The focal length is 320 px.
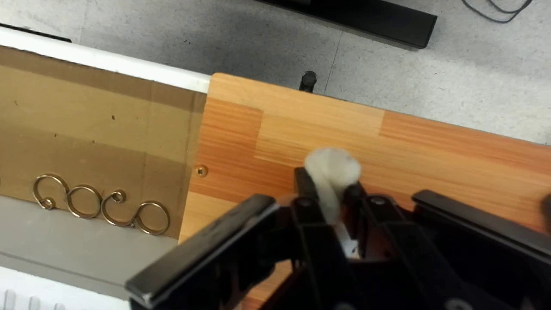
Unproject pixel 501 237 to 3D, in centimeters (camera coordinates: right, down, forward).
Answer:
(7.3, 2.6, 10.3)

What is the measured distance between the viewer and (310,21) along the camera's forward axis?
721 millimetres

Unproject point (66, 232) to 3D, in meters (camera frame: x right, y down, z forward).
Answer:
(-0.193, 0.070, 0.290)

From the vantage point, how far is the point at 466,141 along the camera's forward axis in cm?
19.5

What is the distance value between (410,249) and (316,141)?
0.115 metres

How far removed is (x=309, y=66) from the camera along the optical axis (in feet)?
2.421

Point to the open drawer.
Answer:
(107, 116)

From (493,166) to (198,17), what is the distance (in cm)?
71.0

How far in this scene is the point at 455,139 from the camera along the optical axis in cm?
19.5

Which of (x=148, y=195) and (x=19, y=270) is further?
(x=148, y=195)

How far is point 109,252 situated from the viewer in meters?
0.277

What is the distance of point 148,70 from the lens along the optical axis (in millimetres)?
254

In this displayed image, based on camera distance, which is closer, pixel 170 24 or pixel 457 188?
pixel 457 188

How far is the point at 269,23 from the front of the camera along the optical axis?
0.729 m

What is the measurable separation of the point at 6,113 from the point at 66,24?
0.578 m

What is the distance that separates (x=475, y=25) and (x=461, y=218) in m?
0.758

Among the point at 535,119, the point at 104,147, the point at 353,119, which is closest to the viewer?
the point at 353,119

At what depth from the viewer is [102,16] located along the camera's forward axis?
0.756 metres
